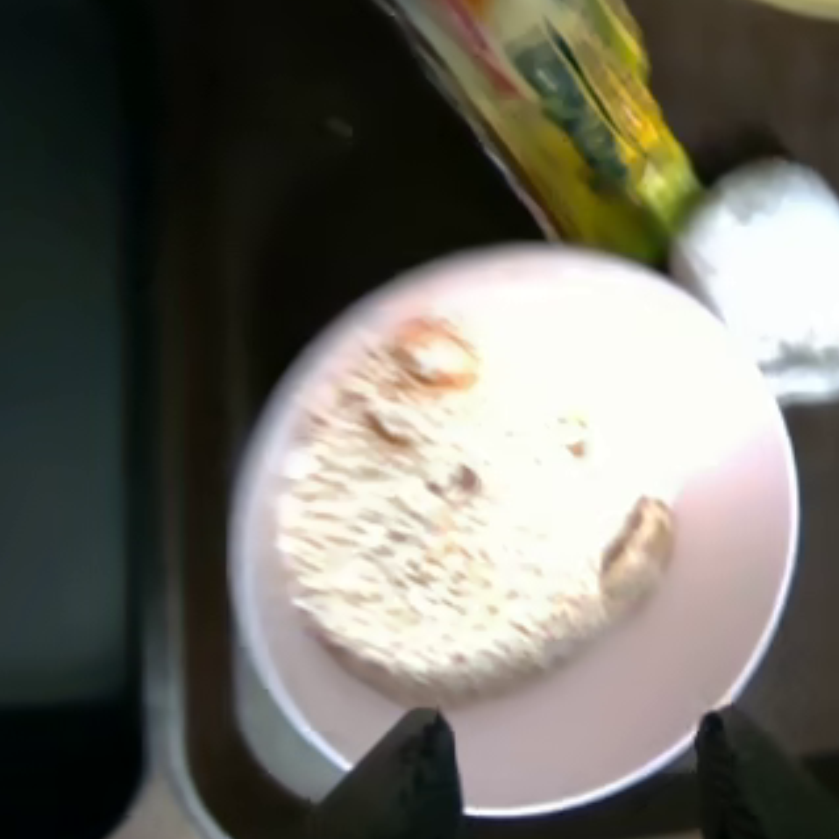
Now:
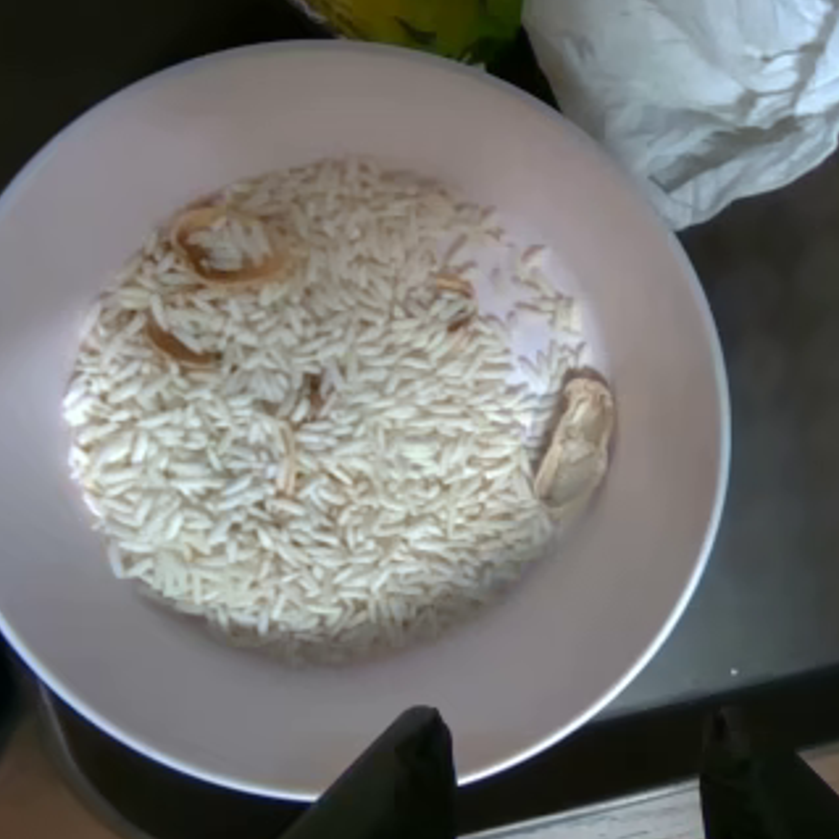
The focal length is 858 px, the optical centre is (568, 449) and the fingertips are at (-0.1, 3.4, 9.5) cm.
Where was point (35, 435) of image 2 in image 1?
[265, 481]
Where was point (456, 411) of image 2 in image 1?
[561, 515]
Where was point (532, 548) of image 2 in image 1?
[588, 631]
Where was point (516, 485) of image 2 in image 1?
[588, 580]
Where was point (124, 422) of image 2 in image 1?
[334, 481]
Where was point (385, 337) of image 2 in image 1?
[524, 450]
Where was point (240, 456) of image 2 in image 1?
[408, 523]
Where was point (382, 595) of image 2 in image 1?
[478, 652]
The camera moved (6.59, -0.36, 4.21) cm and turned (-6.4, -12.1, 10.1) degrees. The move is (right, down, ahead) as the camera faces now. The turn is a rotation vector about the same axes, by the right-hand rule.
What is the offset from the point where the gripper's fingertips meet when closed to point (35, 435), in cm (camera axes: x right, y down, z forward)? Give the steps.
In image 1: (265, 481)
Lens distortion: small
Corrected for the turn = (265, 481) rotated by (6.4, 12.1, -10.1) degrees = (458, 421)
Shift in x = 458 - 35 = 423 px
Pixels from centre = 458 - 568 = -110 px
Depth = (focal length * move right - pixels from centre * move ahead) / shift = (858 * 6.59 - (-110) * 4.21) / 423 = (5654.22 - (-463.1)) / 423 = 6117.32 / 423 = 14.5 cm
Right of the camera = (x - centre x) * depth / focal length = (35 - 568) * 14.5 / 858 = -9.0 cm
Down from the camera = (y - centre y) * depth / focal length = (435 - 449) * 14.5 / 858 = -0.2 cm
Offset = (right, down, depth) - fingertips = (-9.0, -0.2, 14.5) - (-0.1, 3.4, 9.5) = (-8.9, -3.6, 5.0) cm
Between the fingers? no
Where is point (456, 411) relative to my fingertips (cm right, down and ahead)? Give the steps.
In image 1: (561, 515)
Lens distortion: small
Corrected for the turn = (561, 515) rotated by (6.4, 12.1, -10.1) degrees = (747, 404)
Shift in x = 747 - 456 = 291 px
Pixels from centre = 747 - 568 = 179 px
Depth = (focal length * move right - pixels from centre * move ahead) / shift = (858 * 6.59 - 179 * 4.21) / 291 = (5654.22 - 753.59) / 291 = 4900.63 / 291 = 16.8 cm
Right of the camera = (x - centre x) * depth / focal length = (456 - 568) * 16.8 / 858 = -2.2 cm
Down from the camera = (y - centre y) * depth / focal length = (411 - 449) * 16.8 / 858 = -0.7 cm
Offset = (right, down, depth) - fingertips = (-2.2, -0.7, 16.8) - (-0.1, 3.4, 9.5) = (-2.1, -4.1, 7.3) cm
Between the fingers? no
